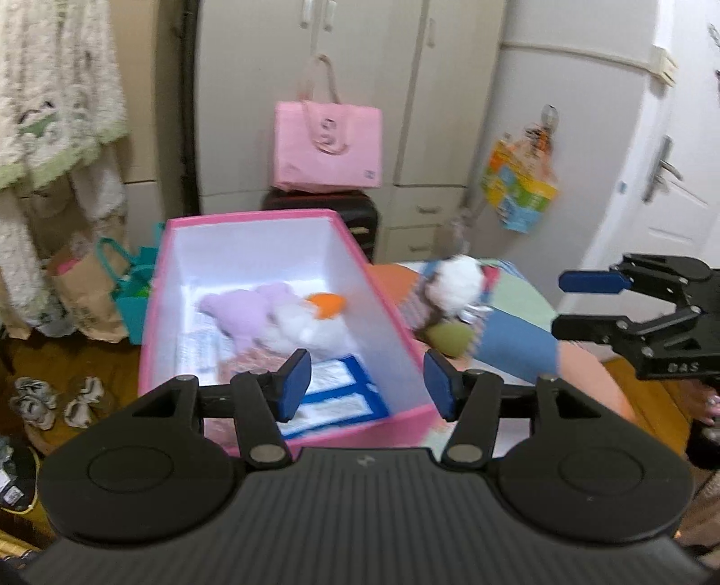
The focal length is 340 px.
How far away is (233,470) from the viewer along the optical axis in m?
0.054

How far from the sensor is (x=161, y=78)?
32.56 inches

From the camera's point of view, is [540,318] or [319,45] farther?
[319,45]

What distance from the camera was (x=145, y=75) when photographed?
749 millimetres

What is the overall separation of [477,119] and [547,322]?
99.6cm

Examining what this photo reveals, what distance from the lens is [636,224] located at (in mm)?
783

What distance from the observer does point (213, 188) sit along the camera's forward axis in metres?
0.983

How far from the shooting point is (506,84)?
1.052m

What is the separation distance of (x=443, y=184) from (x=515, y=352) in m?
1.022

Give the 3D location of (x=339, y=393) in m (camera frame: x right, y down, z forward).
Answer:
(-0.022, 0.110, 0.305)

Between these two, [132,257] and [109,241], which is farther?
[132,257]

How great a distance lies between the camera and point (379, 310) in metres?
0.308

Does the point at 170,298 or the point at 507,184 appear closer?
the point at 170,298

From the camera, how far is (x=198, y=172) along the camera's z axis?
0.938 metres

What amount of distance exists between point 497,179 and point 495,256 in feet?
1.096

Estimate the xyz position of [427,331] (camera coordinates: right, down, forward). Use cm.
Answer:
(8.0, 6.7, 41.0)

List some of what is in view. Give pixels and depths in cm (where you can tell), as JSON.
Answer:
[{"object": "paper bag", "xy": [81, 297], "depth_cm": 73.7}, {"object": "white plush", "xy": [311, 331], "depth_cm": 32.1}, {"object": "pink tote bag", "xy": [329, 144], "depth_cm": 92.8}, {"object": "teal bag", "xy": [133, 293]}, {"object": "purple plush", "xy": [243, 311], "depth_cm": 35.4}, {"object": "pink box", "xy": [387, 311], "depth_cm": 29.2}]

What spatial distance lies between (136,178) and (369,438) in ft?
3.891
